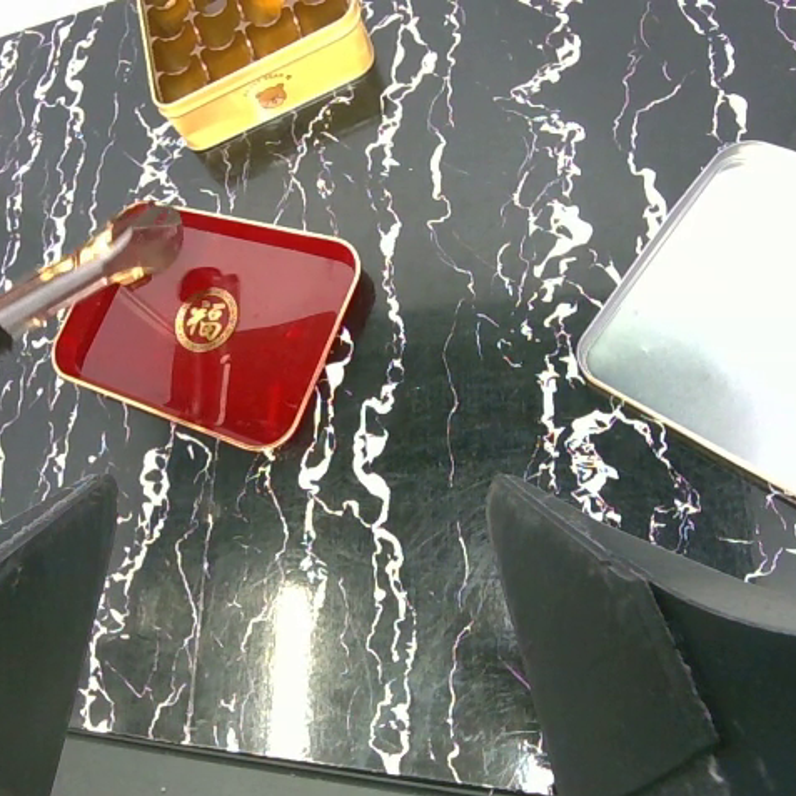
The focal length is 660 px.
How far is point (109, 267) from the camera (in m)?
0.443
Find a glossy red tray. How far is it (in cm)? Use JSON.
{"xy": [217, 346], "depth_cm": 51.1}
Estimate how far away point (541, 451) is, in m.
0.406
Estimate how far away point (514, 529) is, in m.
0.131
